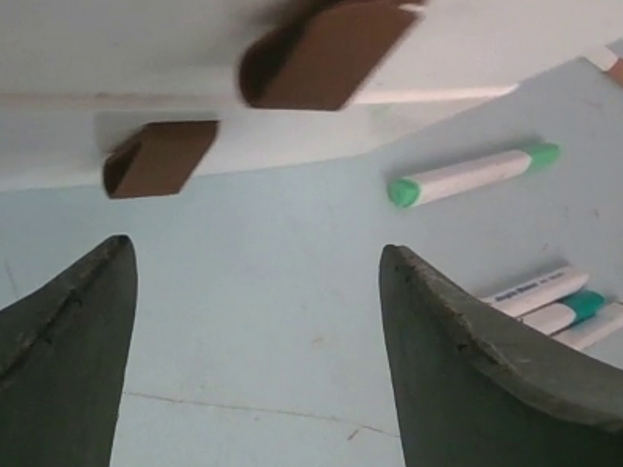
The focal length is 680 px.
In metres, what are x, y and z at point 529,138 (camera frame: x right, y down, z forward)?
(0.116, -0.051, 0.366)

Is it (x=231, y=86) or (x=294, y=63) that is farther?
(x=231, y=86)

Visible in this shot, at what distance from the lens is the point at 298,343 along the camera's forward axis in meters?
0.25

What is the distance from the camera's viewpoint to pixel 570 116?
0.40 m

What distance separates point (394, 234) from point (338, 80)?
6.74 inches

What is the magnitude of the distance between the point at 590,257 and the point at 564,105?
3.46 inches

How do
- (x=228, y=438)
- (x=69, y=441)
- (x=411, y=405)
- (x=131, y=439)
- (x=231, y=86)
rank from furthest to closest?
1. (x=228, y=438)
2. (x=131, y=439)
3. (x=231, y=86)
4. (x=411, y=405)
5. (x=69, y=441)

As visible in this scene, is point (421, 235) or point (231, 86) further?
point (421, 235)

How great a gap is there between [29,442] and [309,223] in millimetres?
185

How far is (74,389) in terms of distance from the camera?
0.10 metres

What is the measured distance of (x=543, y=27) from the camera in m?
0.16

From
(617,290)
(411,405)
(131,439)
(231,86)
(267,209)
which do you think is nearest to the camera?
(411,405)

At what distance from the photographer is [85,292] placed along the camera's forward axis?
0.373 ft

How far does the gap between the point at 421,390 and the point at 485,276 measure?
21.4 cm

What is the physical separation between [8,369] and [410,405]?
0.07 metres

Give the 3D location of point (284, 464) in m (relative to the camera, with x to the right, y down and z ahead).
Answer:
(-0.010, 0.079, 0.238)

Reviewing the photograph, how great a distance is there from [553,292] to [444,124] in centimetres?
9.7

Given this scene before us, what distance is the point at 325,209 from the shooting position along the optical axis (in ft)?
0.88

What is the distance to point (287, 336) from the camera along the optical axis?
0.814 ft

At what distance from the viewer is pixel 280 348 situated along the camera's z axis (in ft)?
0.80

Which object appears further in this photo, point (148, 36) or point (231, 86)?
point (231, 86)

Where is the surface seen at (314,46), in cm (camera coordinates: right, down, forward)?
(0.0, -3.2, 11.2)

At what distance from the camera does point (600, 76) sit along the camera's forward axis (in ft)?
1.40
